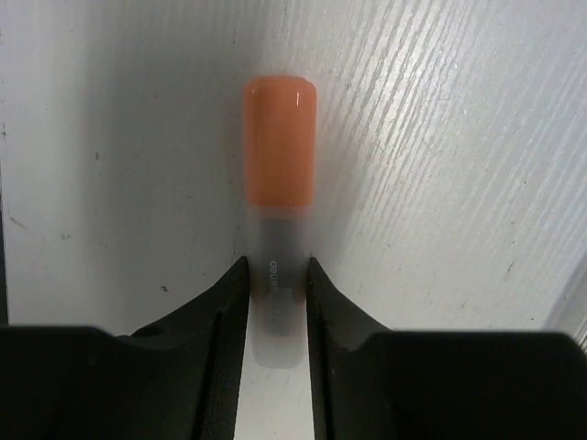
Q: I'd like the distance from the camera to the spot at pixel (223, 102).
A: 12.4cm.
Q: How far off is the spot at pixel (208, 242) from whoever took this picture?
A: 14.4cm.
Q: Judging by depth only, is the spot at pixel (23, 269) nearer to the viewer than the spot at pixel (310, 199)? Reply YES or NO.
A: NO.
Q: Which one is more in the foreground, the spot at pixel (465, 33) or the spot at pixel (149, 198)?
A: The spot at pixel (465, 33).
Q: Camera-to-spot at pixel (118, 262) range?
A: 14.9cm.
